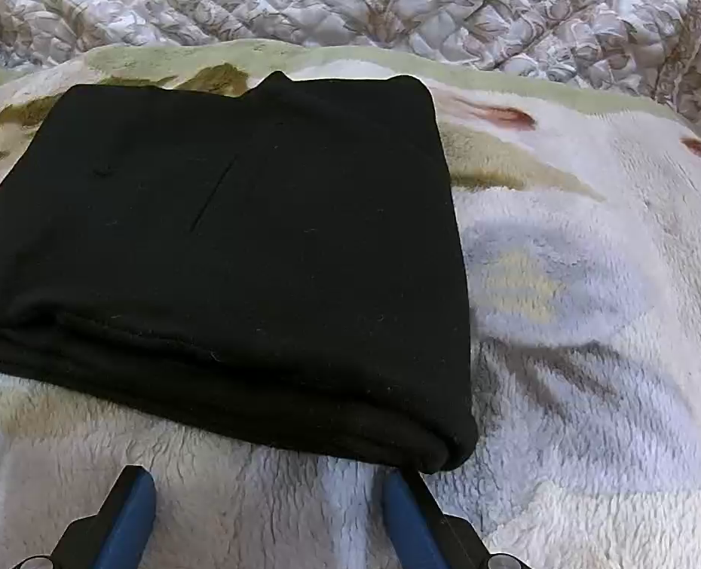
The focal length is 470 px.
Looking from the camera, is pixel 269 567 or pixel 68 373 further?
pixel 68 373

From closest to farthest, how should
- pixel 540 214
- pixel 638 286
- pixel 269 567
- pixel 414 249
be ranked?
pixel 269 567 < pixel 414 249 < pixel 638 286 < pixel 540 214

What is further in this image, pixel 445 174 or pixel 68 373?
pixel 445 174

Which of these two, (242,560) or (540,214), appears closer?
(242,560)

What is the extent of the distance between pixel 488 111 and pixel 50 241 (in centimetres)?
25.8

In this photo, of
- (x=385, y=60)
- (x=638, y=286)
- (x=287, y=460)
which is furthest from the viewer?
(x=385, y=60)

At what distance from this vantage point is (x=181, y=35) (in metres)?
0.395

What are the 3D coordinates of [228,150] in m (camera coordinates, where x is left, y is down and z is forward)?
(0.049, -0.058, 0.186)

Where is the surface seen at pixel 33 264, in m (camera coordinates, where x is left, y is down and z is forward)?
(0.101, -0.010, 0.125)

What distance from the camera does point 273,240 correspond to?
0.140 metres

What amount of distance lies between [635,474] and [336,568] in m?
0.093

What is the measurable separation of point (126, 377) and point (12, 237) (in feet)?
0.262

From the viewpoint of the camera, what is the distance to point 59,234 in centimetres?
14.1

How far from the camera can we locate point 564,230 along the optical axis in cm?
19.2

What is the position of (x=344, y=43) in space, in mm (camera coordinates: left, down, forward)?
(-3, -221, 384)

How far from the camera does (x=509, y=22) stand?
0.350 m

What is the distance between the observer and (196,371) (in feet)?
0.364

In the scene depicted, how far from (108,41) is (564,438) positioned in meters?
0.505

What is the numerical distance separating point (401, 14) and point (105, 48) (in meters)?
0.267

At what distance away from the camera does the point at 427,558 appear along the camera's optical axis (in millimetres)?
79

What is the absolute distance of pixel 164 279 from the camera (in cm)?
12.2

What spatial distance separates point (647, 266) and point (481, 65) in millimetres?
268

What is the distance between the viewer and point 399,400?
0.343ft
